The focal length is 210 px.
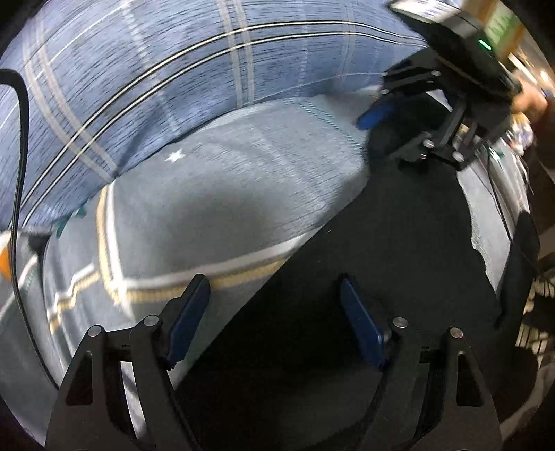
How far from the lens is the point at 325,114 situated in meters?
0.203

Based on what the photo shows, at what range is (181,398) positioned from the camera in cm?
8.5

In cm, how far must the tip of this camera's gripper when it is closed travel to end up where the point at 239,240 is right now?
3.5

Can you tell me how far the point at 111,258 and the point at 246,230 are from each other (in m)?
0.106

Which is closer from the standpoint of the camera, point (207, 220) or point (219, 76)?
point (207, 220)

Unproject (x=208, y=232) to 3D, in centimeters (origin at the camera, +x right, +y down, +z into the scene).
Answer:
(-4.3, 0.3, 13.6)

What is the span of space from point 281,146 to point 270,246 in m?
0.089

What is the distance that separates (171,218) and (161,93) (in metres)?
0.118

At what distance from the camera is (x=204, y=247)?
0.131 meters

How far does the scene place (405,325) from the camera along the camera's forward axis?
0.222 feet

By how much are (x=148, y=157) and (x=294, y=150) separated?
13.8 centimetres

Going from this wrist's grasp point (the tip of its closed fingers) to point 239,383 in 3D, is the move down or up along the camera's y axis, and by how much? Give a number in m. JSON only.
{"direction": "down", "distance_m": 0.050}

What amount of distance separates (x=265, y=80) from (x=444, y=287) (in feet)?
0.871

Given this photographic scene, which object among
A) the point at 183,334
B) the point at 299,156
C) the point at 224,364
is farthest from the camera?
the point at 299,156

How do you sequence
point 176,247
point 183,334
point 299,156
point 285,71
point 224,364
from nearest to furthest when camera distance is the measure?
point 183,334 < point 224,364 < point 176,247 < point 299,156 < point 285,71

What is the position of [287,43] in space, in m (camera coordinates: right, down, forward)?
(0.014, -0.207, 0.175)

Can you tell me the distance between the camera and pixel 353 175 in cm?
16.2

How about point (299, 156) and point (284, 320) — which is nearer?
point (284, 320)

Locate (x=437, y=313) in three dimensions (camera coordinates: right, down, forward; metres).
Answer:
(0.110, 0.058, 0.104)

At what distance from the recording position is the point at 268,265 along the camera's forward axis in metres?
0.128

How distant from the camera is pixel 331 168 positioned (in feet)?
0.535

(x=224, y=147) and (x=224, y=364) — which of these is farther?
(x=224, y=147)

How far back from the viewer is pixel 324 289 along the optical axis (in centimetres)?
11.6

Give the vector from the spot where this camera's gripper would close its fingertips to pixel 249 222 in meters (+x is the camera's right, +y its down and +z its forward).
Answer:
(-0.017, -0.038, 0.009)

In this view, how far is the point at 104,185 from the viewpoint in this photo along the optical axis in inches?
6.22

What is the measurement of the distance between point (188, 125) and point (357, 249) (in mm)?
195

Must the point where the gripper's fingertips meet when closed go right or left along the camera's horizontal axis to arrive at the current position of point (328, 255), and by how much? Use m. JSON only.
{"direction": "right", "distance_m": 0.033}
